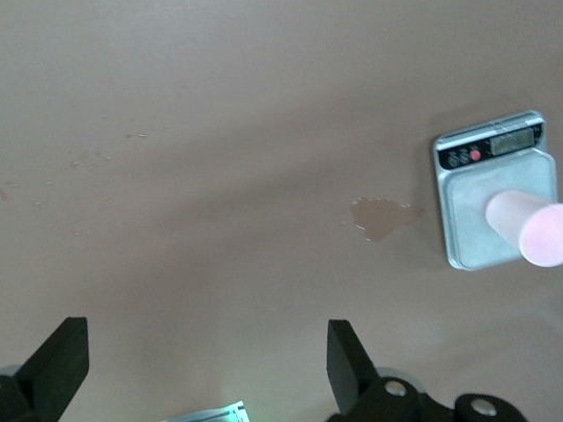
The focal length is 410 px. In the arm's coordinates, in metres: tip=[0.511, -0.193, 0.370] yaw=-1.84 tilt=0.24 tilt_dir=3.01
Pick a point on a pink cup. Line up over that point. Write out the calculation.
Pink cup: pixel (531, 222)
Going straight down, the gripper lands at: (216, 130)
Error right in the picture ≈ 0.349 m
Error up in the picture ≈ -0.087 m
Picture right, in the arm's axes = (cos(yaw), sin(yaw)) = (cos(-1.84), sin(-1.84)) = (-0.266, -0.964)
Picture up, in the arm's axes = (-sin(yaw), cos(yaw)) = (0.964, -0.266)
Move = error right × picture right + error up × picture up = 0.349 × (-0.266, -0.964) + (-0.087) × (0.964, -0.266) = (-0.177, -0.313) m
Target = tip + move = (0.511, -0.193) + (-0.177, -0.313) = (0.334, -0.506) m
Distance to move = √((-0.177)² + (-0.313)²) = 0.360 m
Lined up to begin with (within 0.02 m)? 0.360 ≥ 0.02, so no
